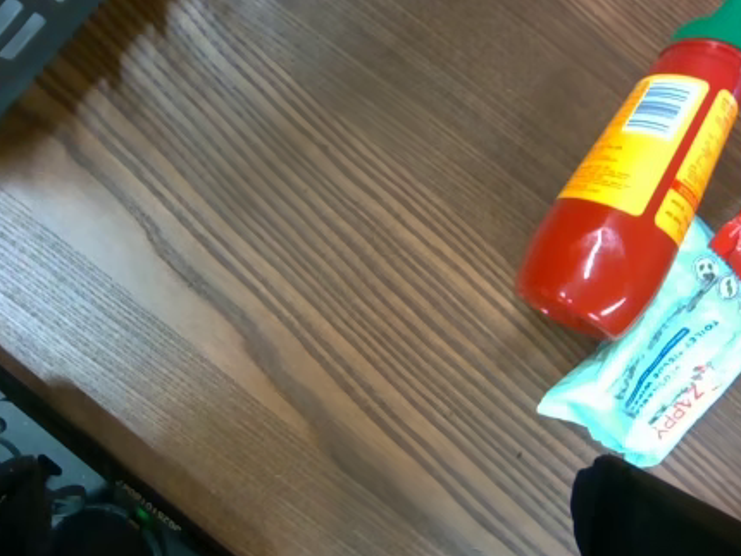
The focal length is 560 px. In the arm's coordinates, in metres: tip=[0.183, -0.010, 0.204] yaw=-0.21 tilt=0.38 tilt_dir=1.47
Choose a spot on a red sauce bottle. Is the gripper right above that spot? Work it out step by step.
Red sauce bottle: pixel (612, 229)
Going straight down, the gripper lands at: (334, 318)
Gap right in the picture ≈ 0.123 m
Gap up in the picture ≈ 0.050 m
Picture right, in the arm's axes = (cos(yaw), sin(yaw)) = (cos(-0.21), sin(-0.21)) = (0.978, -0.208)
Picture up, in the arm's axes = (-sin(yaw), cos(yaw)) = (0.208, 0.978)
Move = gap right · picture right + gap up · picture up = 0.123 · (0.978, -0.208) + 0.050 · (0.208, 0.978) = (0.131, 0.023) m
Goal = tip + move = (0.183, -0.010) + (0.131, 0.023) = (0.314, 0.013) m
Distance to move = √(0.131² + 0.023²) = 0.133 m
Lined up (within 0.02 m)? 0.133 ≥ 0.02, so no
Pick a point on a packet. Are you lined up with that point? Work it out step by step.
Packet: pixel (641, 389)
Going straight down, the gripper lands at: (334, 318)
Gap right in the picture ≈ 0.157 m
Gap up in the picture ≈ -0.030 m
Picture right, in the arm's axes = (cos(yaw), sin(yaw)) = (cos(-0.21), sin(-0.21)) = (0.978, -0.208)
Picture up, in the arm's axes = (-sin(yaw), cos(yaw)) = (0.208, 0.978)
Move = gap right · picture right + gap up · picture up = 0.157 · (0.978, -0.208) + (-0.030) · (0.208, 0.978) = (0.147, -0.062) m
Goal = tip + move = (0.183, -0.010) + (0.147, -0.062) = (0.330, -0.072) m
Distance to move = √(0.147² + (-0.062)²) = 0.160 m
Lined up (within 0.02 m)? 0.160 ≥ 0.02, so no
